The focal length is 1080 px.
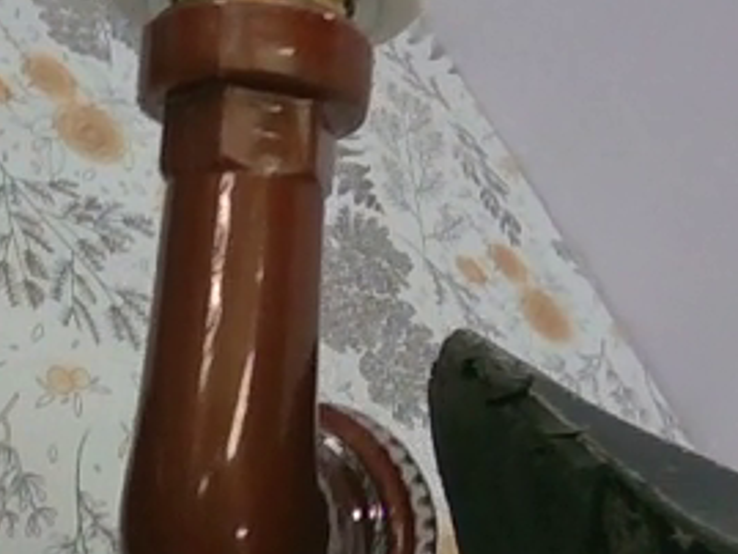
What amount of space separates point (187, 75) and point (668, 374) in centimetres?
63.2

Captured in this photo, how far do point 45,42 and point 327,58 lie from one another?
485mm

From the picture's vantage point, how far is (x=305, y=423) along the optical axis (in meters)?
0.117

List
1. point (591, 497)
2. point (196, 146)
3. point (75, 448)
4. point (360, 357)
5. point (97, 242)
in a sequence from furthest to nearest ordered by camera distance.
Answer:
1. point (360, 357)
2. point (97, 242)
3. point (75, 448)
4. point (196, 146)
5. point (591, 497)

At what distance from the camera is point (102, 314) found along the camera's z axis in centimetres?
47.3

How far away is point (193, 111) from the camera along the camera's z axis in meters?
0.119

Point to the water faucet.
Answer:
(242, 366)

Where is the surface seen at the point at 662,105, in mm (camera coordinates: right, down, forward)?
(180, -108, 710)

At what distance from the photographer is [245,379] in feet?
0.369

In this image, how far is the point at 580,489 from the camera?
0.322 ft

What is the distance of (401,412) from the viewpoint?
55.2cm

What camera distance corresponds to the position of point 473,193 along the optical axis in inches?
28.51

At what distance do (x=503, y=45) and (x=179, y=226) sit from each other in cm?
70.5

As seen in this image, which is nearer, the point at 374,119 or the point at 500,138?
the point at 374,119

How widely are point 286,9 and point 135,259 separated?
40.3 cm

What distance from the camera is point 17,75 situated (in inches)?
21.01

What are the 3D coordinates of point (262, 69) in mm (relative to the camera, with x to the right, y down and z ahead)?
(-12, -23, 116)

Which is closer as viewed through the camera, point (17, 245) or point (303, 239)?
point (303, 239)
